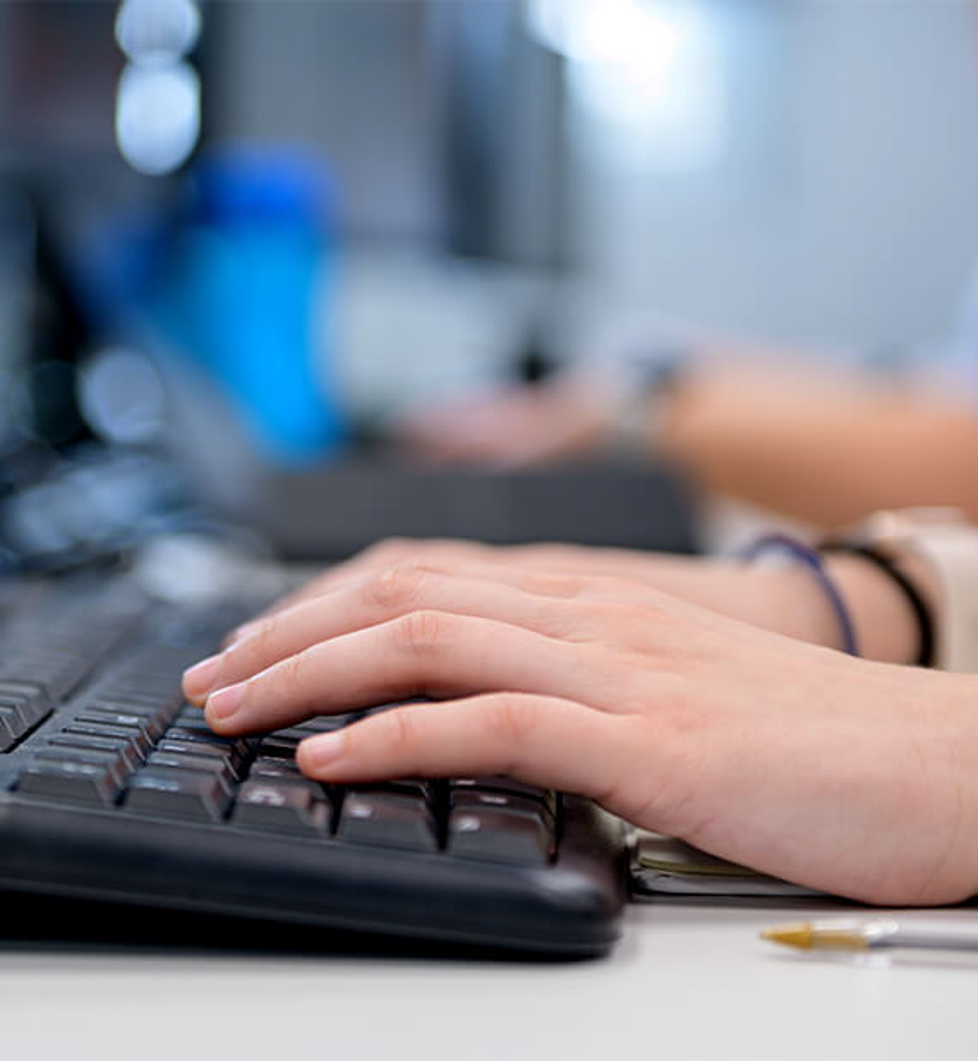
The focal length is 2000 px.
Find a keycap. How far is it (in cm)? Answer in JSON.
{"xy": [177, 794], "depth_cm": 36.8}
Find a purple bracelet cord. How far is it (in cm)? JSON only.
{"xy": [819, 577], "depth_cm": 50.5}
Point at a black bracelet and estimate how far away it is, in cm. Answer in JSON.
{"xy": [906, 593], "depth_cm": 50.4}
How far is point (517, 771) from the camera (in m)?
0.38
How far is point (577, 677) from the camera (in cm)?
39.5
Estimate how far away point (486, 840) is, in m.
0.37
